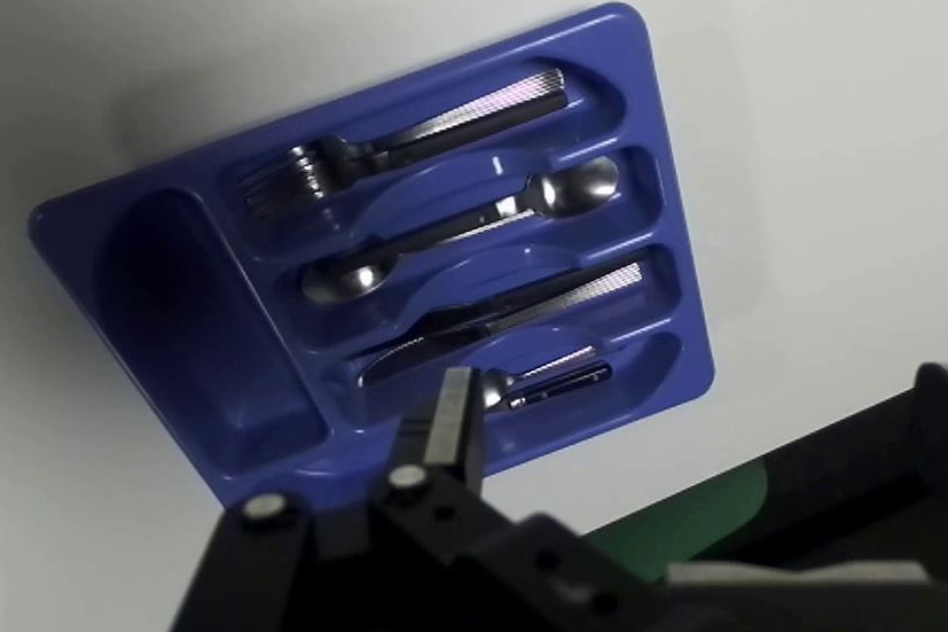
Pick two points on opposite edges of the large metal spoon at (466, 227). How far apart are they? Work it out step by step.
True span: about 20.8 cm
Edges: (302, 289), (618, 172)
Span in the image = sqrt((618 - 302)^2 + (289 - 172)^2) = 337 px
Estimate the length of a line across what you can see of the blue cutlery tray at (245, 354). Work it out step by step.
True span: about 34.4 cm
Edges: (137, 383), (678, 193)
Span in the image = sqrt((678 - 137)^2 + (383 - 193)^2) = 573 px
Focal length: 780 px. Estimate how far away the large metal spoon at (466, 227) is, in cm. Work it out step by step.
Distance from the camera = focal length * true span / span in the image = 780 * 20.8 / 337 = 48.1 cm
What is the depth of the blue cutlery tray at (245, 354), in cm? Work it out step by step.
Distance from the camera = focal length * true span / span in the image = 780 * 34.4 / 573 = 46.8 cm
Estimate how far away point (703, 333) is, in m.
0.534
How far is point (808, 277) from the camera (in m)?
0.584
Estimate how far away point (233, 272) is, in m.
0.467
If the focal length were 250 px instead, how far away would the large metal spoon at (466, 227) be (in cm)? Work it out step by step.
Distance from the camera = focal length * true span / span in the image = 250 * 20.8 / 337 = 15.4 cm
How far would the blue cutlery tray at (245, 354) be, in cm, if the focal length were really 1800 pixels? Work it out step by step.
Distance from the camera = focal length * true span / span in the image = 1800 * 34.4 / 573 = 108.1 cm
